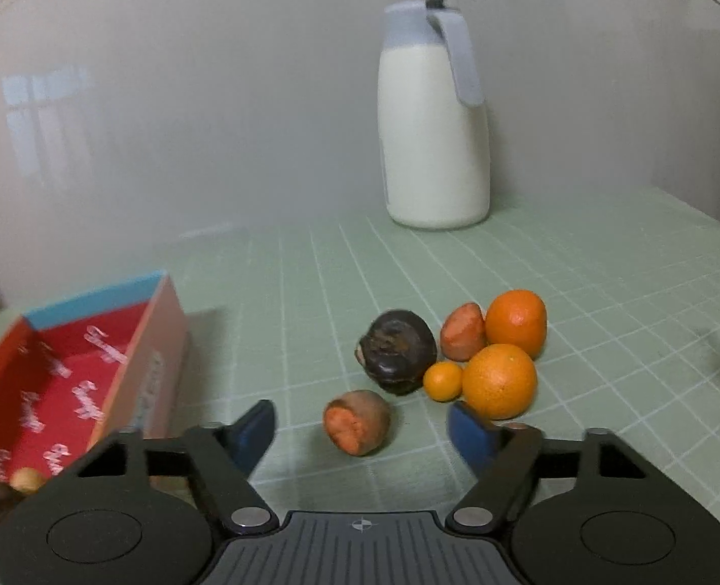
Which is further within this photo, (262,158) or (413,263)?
(262,158)

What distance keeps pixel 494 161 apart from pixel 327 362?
43.5 cm

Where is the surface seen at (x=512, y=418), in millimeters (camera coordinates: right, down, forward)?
(81, 65, 180)

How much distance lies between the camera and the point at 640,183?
57.4cm

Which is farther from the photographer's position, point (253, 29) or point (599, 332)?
point (253, 29)

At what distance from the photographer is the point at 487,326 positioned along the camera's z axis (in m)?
0.218

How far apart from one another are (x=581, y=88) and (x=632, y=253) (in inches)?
13.54

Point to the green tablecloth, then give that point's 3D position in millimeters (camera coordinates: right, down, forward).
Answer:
[591, 281], at (206, -13, 293)

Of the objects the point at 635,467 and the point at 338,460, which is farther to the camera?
the point at 338,460

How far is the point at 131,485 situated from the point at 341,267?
1.045 feet

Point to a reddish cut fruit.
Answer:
(358, 421)

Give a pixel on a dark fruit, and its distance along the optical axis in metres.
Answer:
(397,352), 0.208 metres

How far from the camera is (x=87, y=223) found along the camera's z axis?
465 mm

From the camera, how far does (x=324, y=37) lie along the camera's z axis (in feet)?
1.372

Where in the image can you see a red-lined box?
(160, 331)

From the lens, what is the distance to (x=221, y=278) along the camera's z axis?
1.282ft

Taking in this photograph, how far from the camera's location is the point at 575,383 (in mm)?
194

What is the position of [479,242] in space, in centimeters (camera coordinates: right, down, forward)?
(12.7, -5.4, 38.8)

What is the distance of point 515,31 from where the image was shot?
1.431ft

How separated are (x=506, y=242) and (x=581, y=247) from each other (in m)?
0.085

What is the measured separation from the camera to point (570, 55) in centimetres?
45.7
